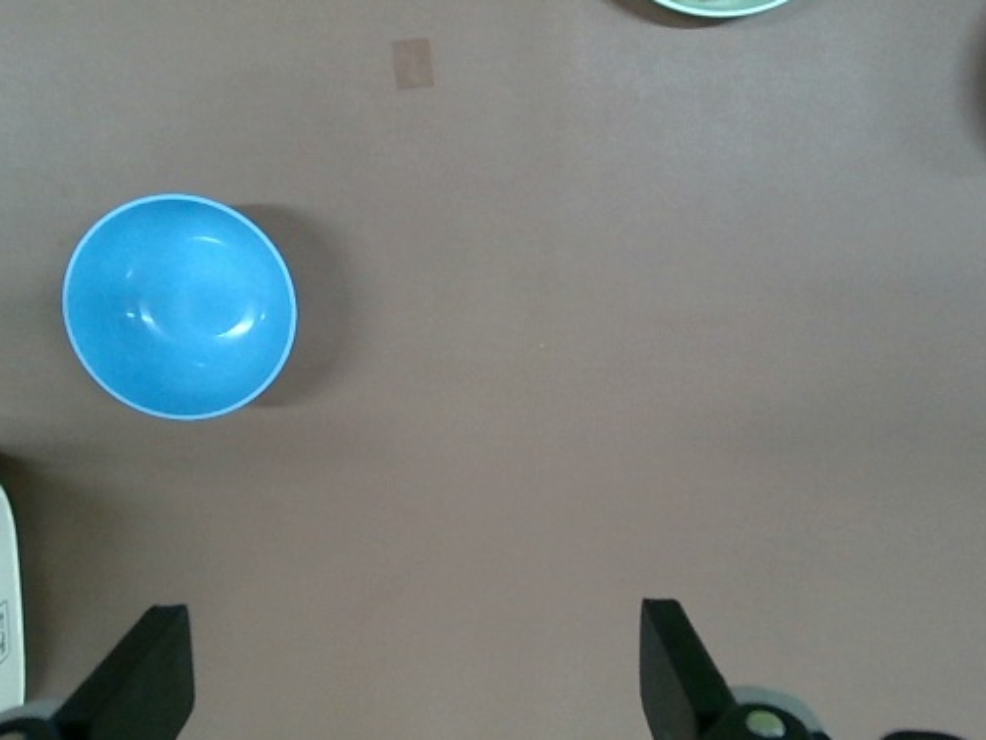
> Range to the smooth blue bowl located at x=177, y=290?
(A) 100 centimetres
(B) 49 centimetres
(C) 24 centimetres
B
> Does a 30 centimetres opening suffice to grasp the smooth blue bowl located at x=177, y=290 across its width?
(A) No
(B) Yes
B
